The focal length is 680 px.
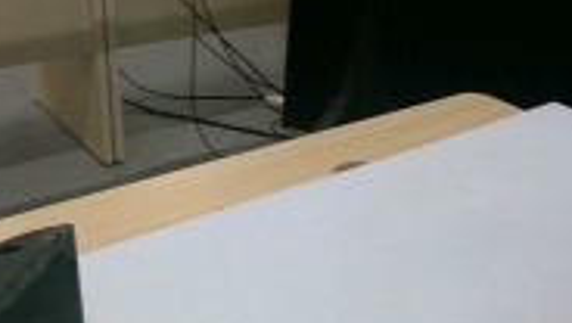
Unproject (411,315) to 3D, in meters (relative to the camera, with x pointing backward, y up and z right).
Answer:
(-0.397, -0.092, 0.075)

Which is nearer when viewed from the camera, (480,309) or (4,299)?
(4,299)

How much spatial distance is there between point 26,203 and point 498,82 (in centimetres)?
113.4

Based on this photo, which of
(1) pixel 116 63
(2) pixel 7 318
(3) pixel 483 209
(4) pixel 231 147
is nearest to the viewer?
(2) pixel 7 318

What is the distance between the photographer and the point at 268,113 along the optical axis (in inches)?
86.89

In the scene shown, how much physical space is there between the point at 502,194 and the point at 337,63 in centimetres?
110.9

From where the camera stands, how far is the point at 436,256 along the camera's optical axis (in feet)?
1.505

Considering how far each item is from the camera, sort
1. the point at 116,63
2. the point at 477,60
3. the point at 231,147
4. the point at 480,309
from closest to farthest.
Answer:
the point at 480,309 < the point at 477,60 < the point at 116,63 < the point at 231,147

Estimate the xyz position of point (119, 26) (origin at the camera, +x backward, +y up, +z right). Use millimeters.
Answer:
(-1706, 334, -413)

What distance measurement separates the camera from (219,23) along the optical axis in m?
1.863

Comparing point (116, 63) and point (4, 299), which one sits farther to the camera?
point (116, 63)

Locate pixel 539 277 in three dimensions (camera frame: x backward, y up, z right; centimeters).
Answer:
(-44.5, -7.8, 16.9)

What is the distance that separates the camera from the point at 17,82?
92.47 inches

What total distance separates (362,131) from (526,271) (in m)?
0.239

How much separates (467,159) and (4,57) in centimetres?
129.8

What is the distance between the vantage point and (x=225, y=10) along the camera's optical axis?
186.1 centimetres

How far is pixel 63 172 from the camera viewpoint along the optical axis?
180.2cm

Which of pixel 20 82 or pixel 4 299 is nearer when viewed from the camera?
pixel 4 299

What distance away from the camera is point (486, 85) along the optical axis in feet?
4.604

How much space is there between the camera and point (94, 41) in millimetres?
1690

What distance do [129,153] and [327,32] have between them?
0.678 meters

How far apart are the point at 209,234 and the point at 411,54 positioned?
1.174 metres

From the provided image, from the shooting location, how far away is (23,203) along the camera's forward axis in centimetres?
165.2
